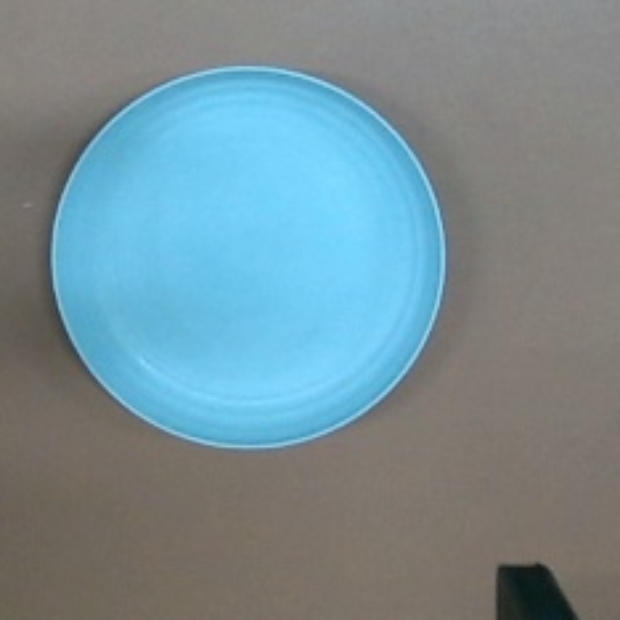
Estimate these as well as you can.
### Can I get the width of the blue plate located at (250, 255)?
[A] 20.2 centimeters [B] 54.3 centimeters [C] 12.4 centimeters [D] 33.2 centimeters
[A] 20.2 centimeters

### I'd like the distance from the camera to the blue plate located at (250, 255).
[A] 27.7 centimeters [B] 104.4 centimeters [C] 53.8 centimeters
[C] 53.8 centimeters

